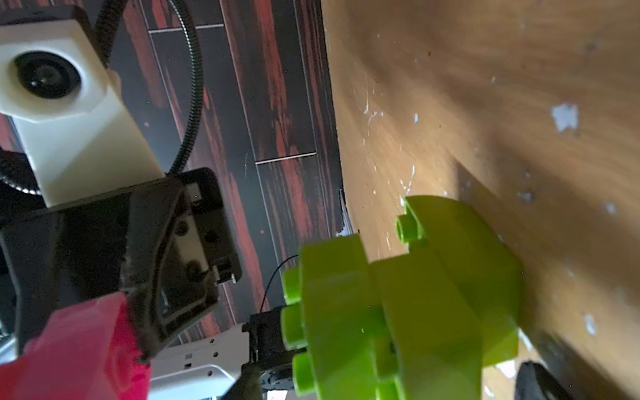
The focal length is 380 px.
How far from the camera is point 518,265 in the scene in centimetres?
9.0

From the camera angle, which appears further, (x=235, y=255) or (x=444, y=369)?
(x=235, y=255)

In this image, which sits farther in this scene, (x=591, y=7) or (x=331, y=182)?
(x=331, y=182)

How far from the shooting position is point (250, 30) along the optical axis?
63.7cm

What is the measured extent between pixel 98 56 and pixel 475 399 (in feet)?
0.600

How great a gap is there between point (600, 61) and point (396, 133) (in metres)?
0.143

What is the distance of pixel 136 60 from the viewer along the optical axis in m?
0.648

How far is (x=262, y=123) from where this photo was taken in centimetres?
70.5

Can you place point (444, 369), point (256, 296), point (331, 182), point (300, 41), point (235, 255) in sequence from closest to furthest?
point (444, 369) < point (235, 255) < point (300, 41) < point (331, 182) < point (256, 296)

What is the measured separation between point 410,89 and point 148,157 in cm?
12.7

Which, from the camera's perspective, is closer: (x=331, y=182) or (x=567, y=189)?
(x=567, y=189)

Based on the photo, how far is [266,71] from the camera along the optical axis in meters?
0.666

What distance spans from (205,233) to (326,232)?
0.620m

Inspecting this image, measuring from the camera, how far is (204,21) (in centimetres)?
62.8

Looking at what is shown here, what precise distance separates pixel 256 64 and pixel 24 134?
20.45 inches

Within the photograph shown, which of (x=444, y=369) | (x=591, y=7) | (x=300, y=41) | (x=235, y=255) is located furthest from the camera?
(x=300, y=41)

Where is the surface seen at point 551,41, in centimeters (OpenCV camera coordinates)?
(4.4, -2.8, 6.4)

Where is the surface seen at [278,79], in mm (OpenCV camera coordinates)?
(-68, -199, 674)

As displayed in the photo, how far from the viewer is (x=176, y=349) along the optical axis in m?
0.472

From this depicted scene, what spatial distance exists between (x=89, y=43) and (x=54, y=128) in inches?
1.46

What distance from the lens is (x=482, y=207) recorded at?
0.107 meters

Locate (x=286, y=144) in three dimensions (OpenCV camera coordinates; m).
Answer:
(-0.057, -0.099, 0.728)

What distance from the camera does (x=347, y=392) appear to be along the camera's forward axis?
0.096m
